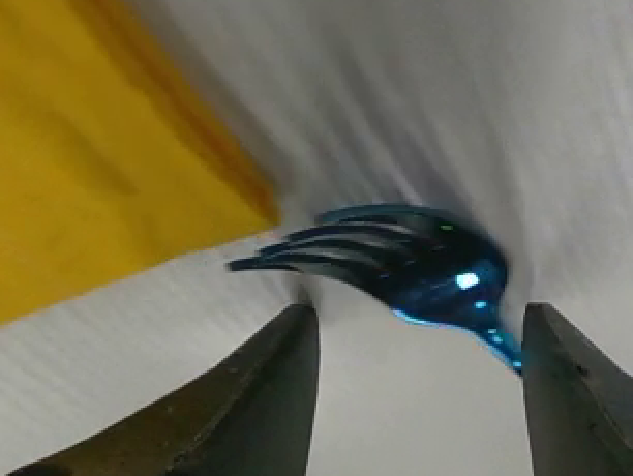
Of the spot at pixel (298, 325) and the spot at pixel (408, 38), which one is farther from the camera?
Answer:
My answer is the spot at pixel (298, 325).
distance from camera to the blue fork near (435, 280)?
Answer:
The depth is 13.8 cm.
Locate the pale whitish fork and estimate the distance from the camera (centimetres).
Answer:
I can't spot any pale whitish fork.
Estimate the distance between the camera and the spot at pixel (559, 71).
Answer:
About 11.1 cm from the camera.
